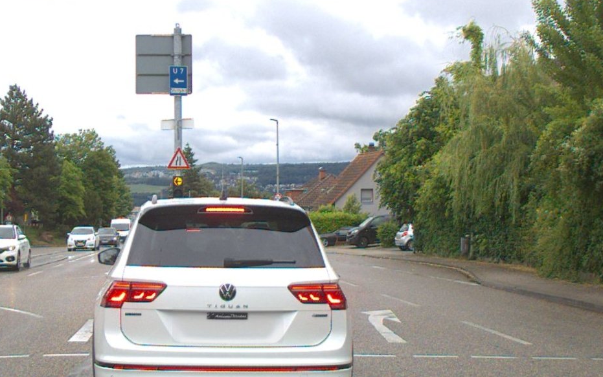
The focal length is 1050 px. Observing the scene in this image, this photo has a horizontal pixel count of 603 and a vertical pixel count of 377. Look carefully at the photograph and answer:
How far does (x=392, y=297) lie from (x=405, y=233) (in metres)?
36.3

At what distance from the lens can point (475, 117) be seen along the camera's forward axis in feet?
116

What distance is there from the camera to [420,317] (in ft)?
55.9

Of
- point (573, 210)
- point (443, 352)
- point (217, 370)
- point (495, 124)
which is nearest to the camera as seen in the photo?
point (217, 370)

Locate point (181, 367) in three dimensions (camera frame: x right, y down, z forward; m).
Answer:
(-0.76, 1.09, 6.60)

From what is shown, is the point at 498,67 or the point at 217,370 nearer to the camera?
the point at 217,370

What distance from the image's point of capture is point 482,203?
35.3 m

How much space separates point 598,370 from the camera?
1136 cm

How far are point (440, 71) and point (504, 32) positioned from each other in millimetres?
6760

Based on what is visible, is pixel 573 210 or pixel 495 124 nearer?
pixel 573 210

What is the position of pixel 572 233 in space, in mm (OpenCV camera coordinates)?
(6653, 1059, 26369)

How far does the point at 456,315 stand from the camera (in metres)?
17.4

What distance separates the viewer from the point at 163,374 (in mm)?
6607

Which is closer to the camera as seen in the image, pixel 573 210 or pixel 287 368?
pixel 287 368

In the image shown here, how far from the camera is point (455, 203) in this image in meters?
36.4

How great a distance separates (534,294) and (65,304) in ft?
34.5

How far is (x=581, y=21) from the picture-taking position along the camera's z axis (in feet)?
84.0

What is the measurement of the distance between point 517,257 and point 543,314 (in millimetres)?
20387

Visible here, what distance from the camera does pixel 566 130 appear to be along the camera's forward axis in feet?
84.1

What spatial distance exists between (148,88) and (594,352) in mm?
26001

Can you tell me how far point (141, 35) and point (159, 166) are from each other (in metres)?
4.46

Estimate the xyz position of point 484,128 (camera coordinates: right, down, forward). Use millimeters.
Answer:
(6076, -1891, 35455)

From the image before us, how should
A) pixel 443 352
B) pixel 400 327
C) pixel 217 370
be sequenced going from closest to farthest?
pixel 217 370 < pixel 443 352 < pixel 400 327
